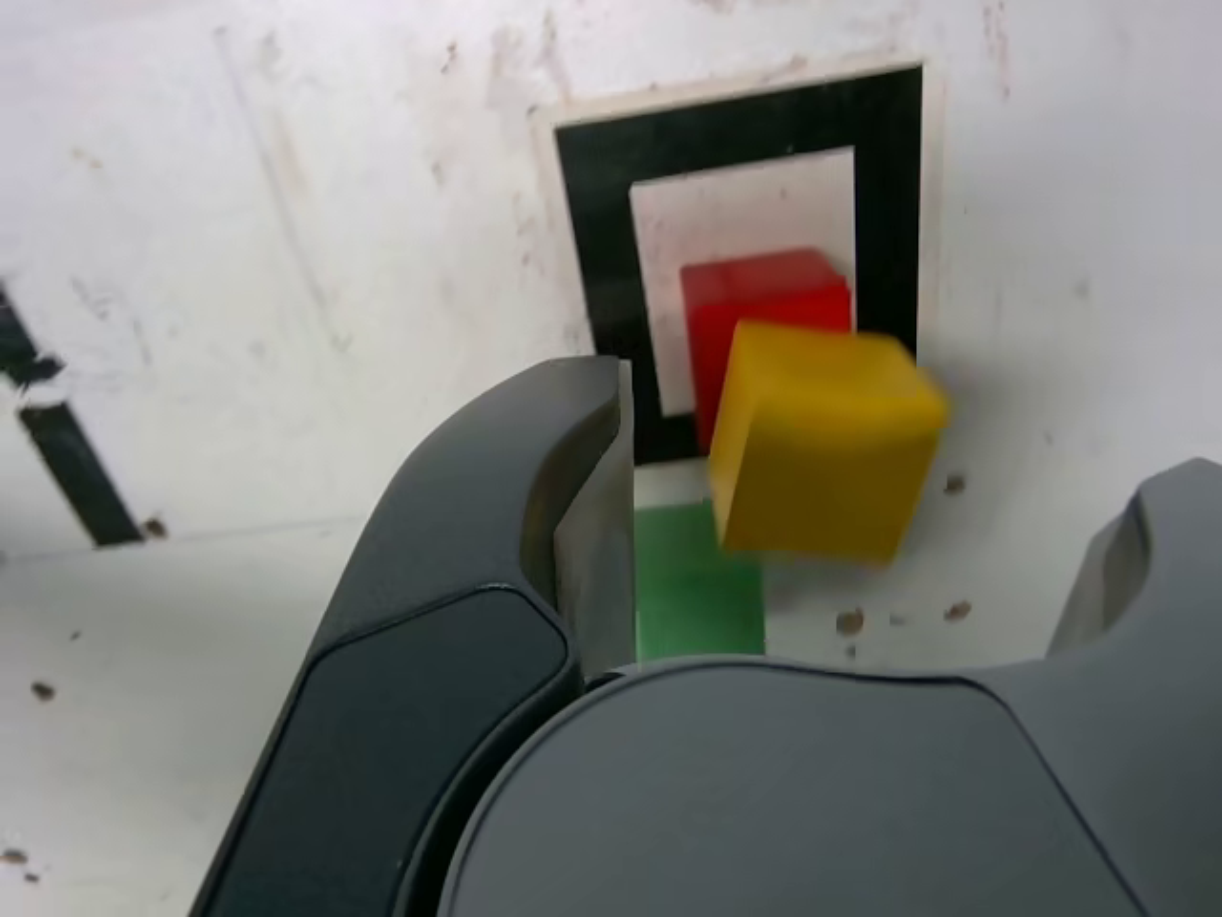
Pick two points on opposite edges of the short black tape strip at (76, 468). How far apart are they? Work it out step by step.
Physical span: about 5.2 cm
Edge pixels: (41, 407), (118, 543)
Apparent span = sqrt((118 - 41)^2 + (543 - 407)^2) = 156 px
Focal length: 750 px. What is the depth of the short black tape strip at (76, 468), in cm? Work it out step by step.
Distance from the camera = focal length * physical span / apparent span = 750 * 5.2 / 156 = 25.0 cm
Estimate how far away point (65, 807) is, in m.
0.327
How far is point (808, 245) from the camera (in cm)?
20.6
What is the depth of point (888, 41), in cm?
18.3
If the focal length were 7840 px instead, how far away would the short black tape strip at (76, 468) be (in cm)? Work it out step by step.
Distance from the camera = focal length * physical span / apparent span = 7840 * 5.2 / 156 = 261.3 cm
